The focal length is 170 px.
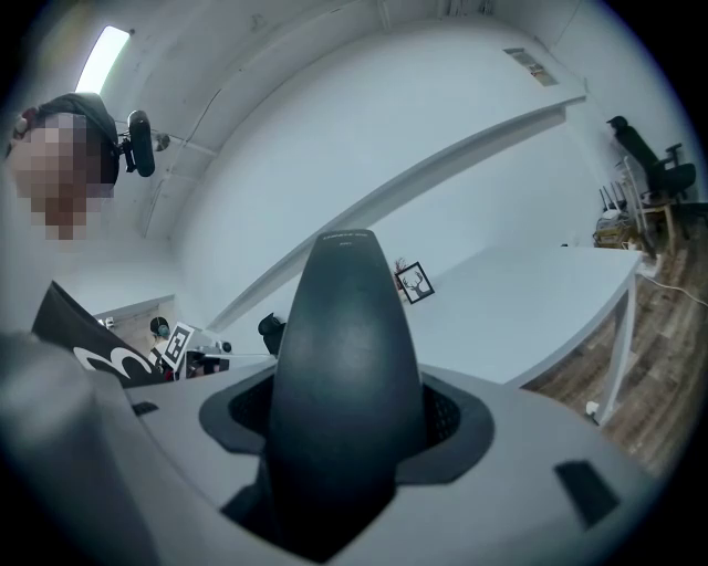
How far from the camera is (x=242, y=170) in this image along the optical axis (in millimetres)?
1225

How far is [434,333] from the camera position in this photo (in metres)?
0.555

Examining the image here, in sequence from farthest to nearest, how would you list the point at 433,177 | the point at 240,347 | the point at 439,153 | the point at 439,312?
the point at 240,347 → the point at 433,177 → the point at 439,153 → the point at 439,312

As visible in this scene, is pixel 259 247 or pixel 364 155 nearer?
pixel 364 155

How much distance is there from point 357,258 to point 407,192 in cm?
119.9

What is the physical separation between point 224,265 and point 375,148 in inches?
67.65

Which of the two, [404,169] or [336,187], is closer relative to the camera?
[404,169]

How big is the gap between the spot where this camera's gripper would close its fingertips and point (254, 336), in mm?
2036

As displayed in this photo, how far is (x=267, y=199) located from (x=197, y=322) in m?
1.971

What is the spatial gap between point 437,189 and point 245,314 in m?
2.197

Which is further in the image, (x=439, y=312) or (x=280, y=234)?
(x=280, y=234)

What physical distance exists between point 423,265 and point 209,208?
7.145 feet

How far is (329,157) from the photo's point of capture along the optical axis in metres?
1.026

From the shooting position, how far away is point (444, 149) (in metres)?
0.824

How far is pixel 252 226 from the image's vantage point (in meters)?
1.290

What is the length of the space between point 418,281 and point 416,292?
0.064 metres

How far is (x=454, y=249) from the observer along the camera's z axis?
105.3 centimetres

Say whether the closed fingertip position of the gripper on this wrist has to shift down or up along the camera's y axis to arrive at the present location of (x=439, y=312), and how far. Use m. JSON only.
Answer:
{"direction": "down", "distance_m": 0.078}

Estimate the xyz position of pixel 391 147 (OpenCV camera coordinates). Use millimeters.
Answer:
(269, -884, 910)

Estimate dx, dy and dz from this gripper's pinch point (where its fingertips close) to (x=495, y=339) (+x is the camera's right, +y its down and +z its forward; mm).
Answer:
(403, 106, 252)

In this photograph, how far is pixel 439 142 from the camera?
2.676 feet

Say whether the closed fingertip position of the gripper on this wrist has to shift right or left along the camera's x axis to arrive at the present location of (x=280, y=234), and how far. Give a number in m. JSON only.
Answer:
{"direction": "left", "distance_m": 0.539}

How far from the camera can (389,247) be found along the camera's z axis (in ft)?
3.839

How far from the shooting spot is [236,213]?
4.329 ft

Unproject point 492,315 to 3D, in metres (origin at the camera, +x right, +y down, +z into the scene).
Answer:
(0.457, 0.109, 0.435)

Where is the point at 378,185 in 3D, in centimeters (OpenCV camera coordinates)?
(18.5, -62.2, 98.0)

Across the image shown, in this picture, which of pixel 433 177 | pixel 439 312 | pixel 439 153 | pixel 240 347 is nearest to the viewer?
pixel 439 312
